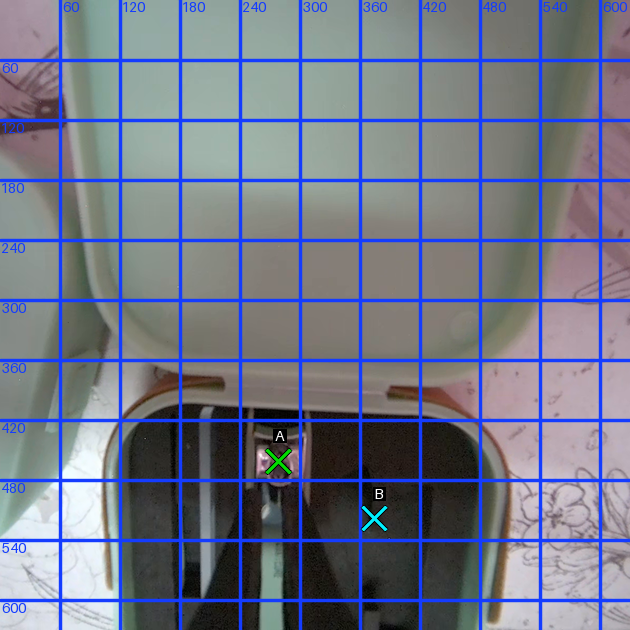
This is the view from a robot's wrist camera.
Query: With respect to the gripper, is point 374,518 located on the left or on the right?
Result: right
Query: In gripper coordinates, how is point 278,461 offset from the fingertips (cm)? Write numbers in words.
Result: zero centimetres to the right, one centimetre up and one centimetre forward
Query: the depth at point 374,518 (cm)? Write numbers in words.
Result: ten centimetres
